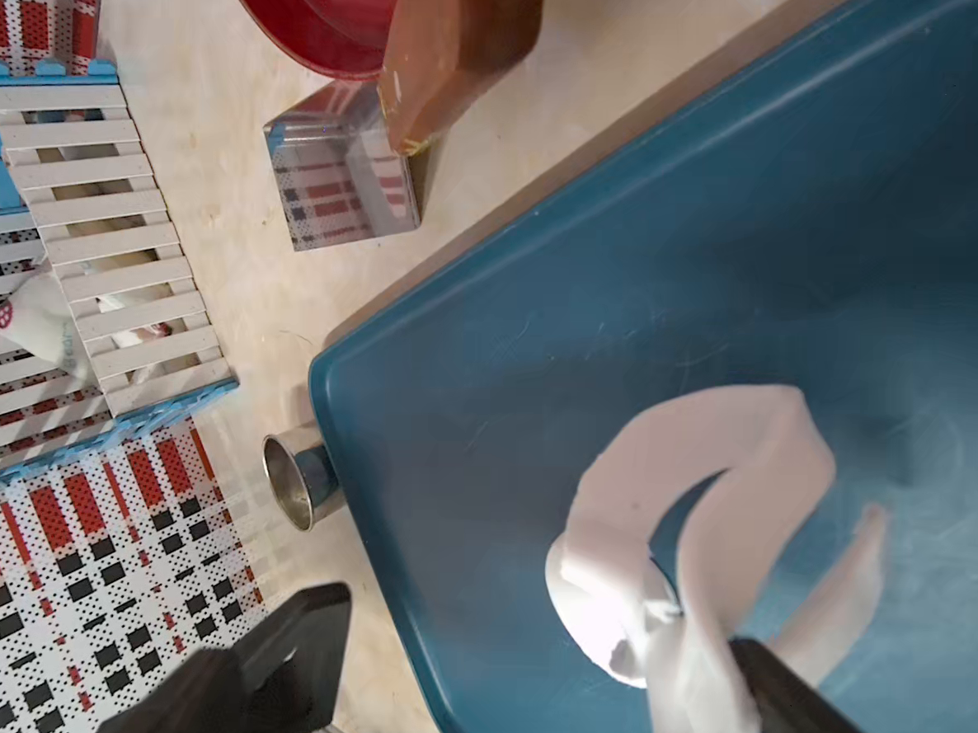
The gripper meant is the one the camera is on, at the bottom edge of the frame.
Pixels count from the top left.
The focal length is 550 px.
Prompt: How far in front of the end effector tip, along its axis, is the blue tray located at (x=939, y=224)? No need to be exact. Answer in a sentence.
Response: The approach depth from the fingertips to the blue tray located at (x=939, y=224) is about 0.06 m.

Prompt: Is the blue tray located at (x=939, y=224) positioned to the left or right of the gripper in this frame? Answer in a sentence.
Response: The blue tray located at (x=939, y=224) is positioned to the gripper's right.

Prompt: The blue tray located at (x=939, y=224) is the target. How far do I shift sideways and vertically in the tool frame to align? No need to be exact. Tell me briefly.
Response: It's 0.10 m to the right and 0.06 m up.

